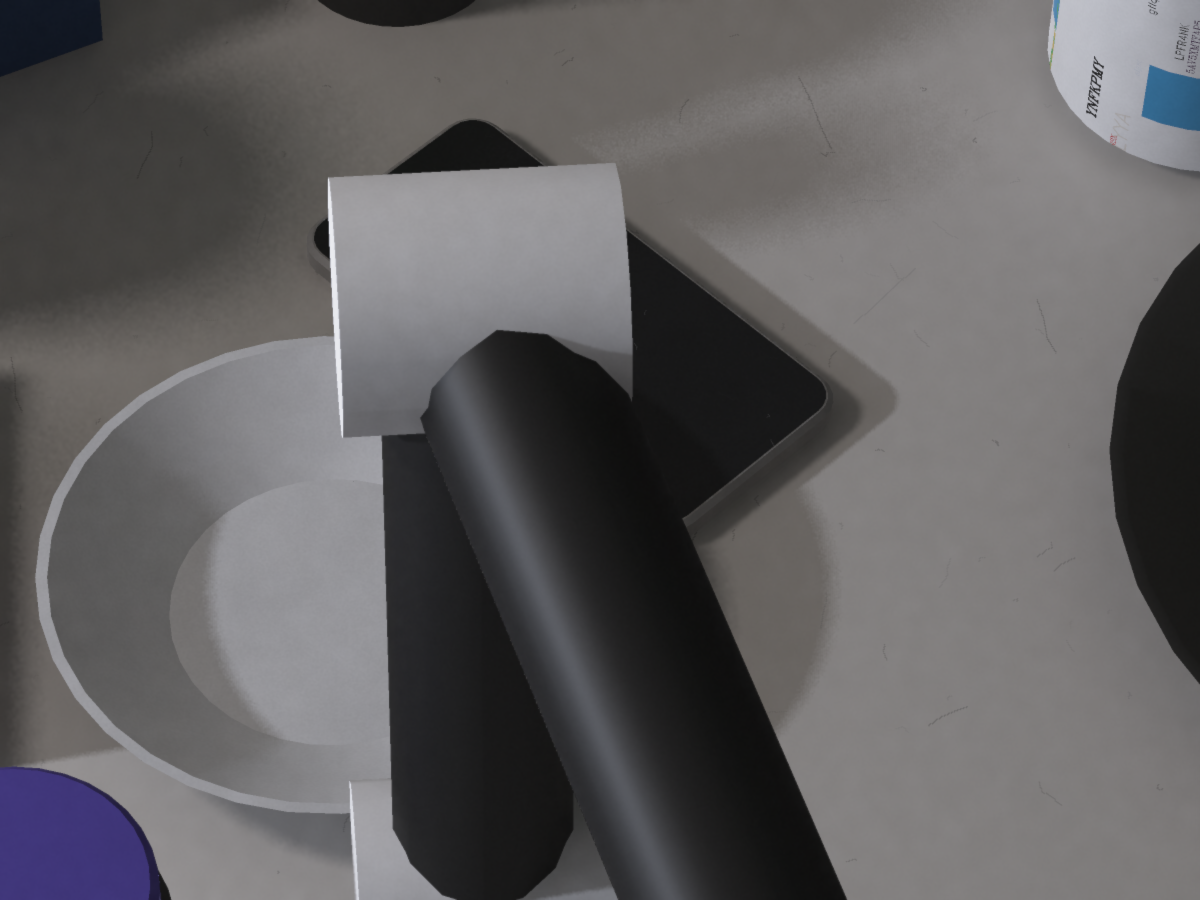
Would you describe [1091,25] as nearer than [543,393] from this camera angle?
No

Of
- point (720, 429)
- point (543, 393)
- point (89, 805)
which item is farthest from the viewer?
point (720, 429)

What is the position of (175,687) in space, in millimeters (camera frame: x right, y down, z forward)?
(-108, 60, 1315)

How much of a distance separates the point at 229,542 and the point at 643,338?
12.7 centimetres

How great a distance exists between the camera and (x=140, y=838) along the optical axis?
44.61 inches

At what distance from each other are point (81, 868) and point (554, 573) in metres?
0.19

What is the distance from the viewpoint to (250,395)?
136.0cm

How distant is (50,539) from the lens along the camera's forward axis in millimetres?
1323

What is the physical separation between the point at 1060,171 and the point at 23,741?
1.106ft

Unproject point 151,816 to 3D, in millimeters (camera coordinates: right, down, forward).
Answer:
(-113, 92, 1299)

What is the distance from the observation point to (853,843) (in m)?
1.30

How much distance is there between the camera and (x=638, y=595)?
0.98 meters

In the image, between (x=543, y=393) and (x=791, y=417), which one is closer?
(x=543, y=393)

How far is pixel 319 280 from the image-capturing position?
1.41m

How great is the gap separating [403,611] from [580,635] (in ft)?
0.32

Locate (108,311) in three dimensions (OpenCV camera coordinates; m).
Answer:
(-0.133, -0.037, 1.398)

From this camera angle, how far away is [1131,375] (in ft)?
4.47

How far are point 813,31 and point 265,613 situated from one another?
25.5cm

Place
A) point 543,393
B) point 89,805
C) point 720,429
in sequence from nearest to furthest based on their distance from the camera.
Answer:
1. point 543,393
2. point 89,805
3. point 720,429

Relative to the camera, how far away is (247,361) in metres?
1.36

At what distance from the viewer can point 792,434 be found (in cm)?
136.7

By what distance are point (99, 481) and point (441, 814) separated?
0.27 meters

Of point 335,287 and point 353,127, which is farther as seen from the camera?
point 353,127
